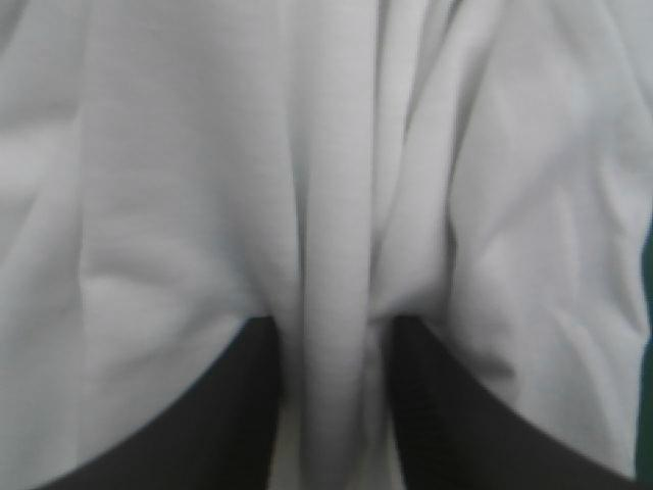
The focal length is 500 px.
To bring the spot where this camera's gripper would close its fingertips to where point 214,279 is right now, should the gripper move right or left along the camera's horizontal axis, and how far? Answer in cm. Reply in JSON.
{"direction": "left", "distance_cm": 2.8}

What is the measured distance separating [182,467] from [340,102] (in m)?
0.08

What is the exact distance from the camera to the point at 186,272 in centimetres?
12.2

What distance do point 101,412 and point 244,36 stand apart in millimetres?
93

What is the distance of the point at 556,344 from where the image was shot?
12.9 cm

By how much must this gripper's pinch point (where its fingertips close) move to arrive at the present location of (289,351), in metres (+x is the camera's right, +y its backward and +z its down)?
(-0.010, -0.001, 0.000)

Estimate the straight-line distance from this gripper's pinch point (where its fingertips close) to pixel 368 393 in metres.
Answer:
0.01

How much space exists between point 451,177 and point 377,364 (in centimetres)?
5.0

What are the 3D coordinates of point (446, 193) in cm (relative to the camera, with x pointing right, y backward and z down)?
(2.9, -12.3, -0.7)

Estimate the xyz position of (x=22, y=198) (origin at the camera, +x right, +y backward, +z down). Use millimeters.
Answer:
(-72, -120, -5)

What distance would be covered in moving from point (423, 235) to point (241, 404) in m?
0.06

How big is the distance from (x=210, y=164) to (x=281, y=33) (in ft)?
0.11

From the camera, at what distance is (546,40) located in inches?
4.81

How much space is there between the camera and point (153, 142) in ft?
0.39

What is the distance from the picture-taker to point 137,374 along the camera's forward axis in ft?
0.40

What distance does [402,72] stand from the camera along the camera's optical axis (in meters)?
0.12

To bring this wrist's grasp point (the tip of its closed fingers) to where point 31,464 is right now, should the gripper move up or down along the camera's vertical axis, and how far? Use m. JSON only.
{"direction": "down", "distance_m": 0.028}

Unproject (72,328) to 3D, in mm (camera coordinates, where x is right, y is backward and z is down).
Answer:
(-62, -125, 26)

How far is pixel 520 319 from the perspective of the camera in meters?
0.12

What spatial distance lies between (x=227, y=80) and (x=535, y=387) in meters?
0.10

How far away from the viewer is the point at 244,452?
3.79 inches

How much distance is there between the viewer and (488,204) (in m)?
0.12
